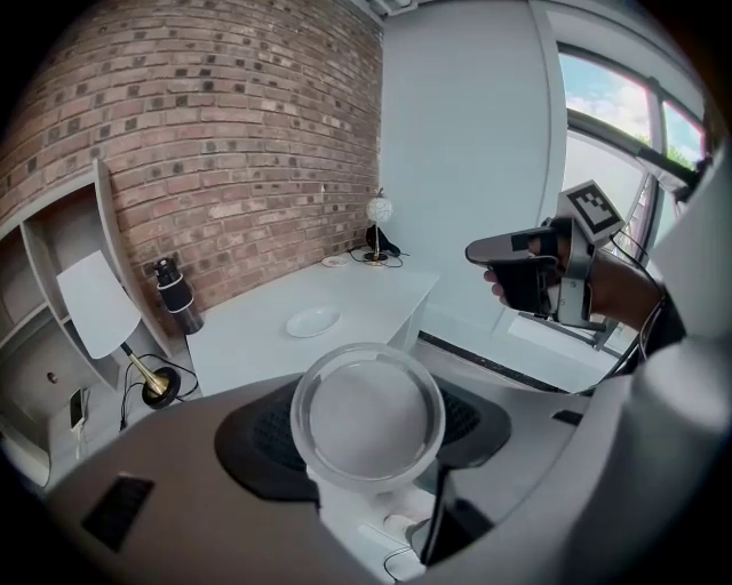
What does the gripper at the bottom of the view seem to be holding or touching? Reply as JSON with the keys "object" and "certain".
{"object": "a round, pale object with a clear rim", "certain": false}
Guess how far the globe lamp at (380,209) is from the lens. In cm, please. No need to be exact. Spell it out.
seventy-six centimetres
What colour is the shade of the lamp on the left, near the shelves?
The lampshade is white.
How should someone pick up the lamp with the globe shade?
By its stem, minding the cord.
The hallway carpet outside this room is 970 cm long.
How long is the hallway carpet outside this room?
The hallway carpet is 970 cm long.
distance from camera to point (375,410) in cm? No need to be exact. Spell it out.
nine centimetres
